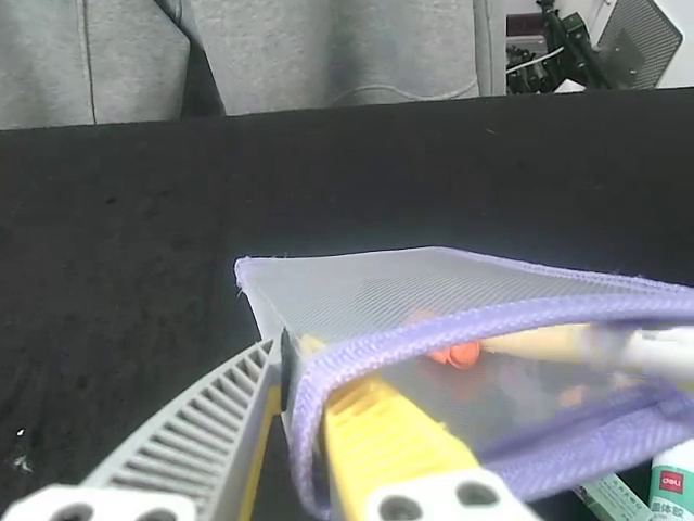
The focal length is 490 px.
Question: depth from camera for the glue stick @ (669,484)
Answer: 21.8 centimeters

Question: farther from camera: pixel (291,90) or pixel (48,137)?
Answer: pixel (291,90)

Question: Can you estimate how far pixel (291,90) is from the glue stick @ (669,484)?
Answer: 54.8 centimeters

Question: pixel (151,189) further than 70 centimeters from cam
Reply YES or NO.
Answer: NO

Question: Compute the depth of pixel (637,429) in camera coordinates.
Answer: 12.3 centimeters

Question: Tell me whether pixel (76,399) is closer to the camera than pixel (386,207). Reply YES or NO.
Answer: YES

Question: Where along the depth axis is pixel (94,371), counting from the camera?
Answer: 29.0 centimeters

